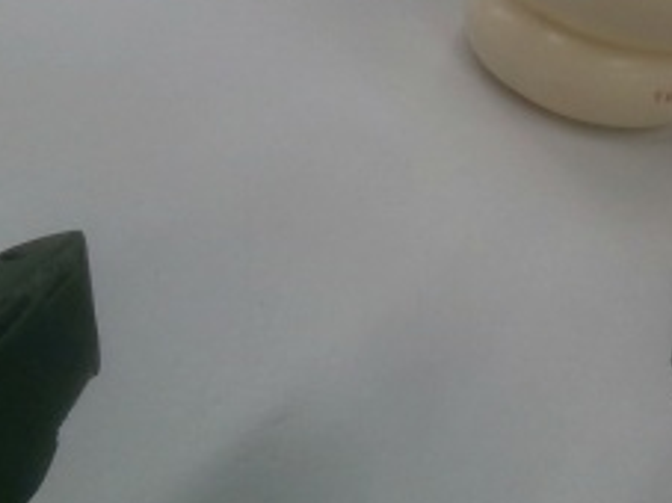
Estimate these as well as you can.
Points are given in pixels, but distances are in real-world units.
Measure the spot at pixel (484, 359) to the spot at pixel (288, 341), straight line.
Approximately 5.0 centimetres
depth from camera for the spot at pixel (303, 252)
Approximately 18.1 centimetres
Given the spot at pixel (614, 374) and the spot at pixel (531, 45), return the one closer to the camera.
The spot at pixel (614, 374)
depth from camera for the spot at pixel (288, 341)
Approximately 16.3 centimetres
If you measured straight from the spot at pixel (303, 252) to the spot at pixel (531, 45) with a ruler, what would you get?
Approximately 10.9 centimetres
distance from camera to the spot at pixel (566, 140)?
Approximately 22.7 centimetres
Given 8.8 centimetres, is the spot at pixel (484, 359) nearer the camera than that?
Nope
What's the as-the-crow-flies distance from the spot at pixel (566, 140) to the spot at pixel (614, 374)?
Approximately 9.3 centimetres
